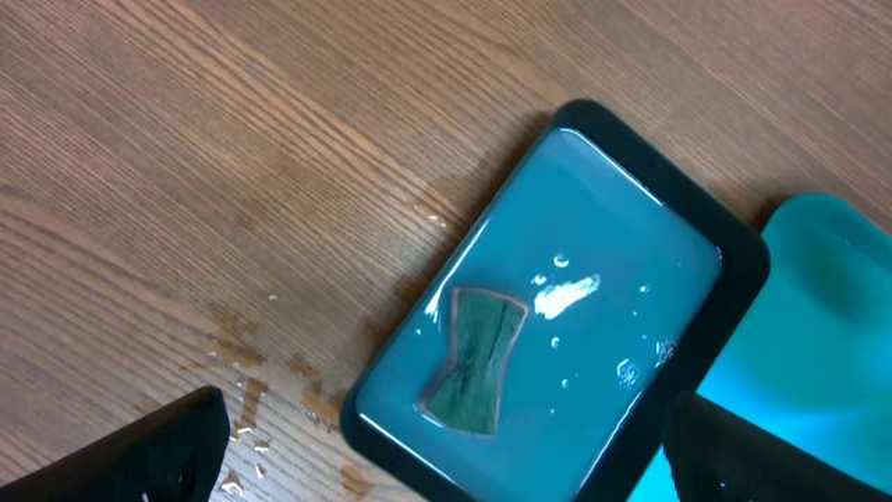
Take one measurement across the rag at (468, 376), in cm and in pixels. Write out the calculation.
True size ≈ 9.3 cm
Endpoints: (454, 430), (491, 291)
Apparent size = √((491 - 454)² + (430 - 291)²) = 144 px
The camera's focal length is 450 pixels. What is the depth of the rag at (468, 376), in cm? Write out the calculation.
Distance = focal length · true size / apparent size = 450 · 9.3 / 144 = 29.1 cm
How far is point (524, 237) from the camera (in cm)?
32.5
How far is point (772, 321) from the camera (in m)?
0.35
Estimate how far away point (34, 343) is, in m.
0.28
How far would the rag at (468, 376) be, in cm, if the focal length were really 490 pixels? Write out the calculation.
Distance = focal length · true size / apparent size = 490 · 9.3 / 144 = 31.6 cm
